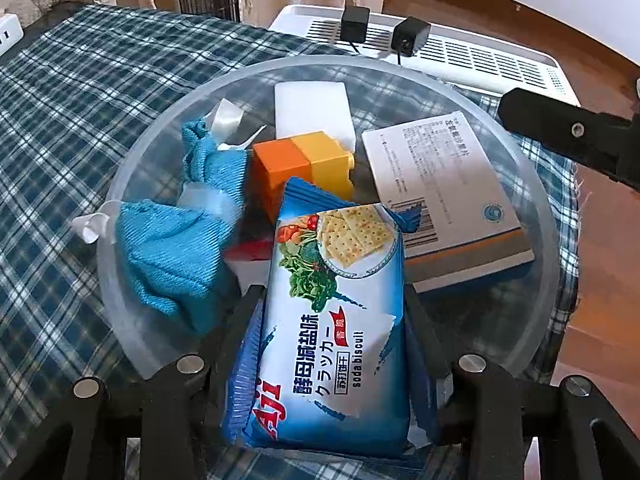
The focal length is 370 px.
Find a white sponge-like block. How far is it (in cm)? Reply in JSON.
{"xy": [307, 107], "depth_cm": 20.5}
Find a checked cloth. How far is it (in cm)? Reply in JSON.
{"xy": [40, 327], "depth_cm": 14.4}
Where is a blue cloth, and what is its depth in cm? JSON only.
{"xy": [171, 246], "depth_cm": 12.8}
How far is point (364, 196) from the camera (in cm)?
19.0
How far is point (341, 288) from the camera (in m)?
0.109
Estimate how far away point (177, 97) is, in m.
0.253
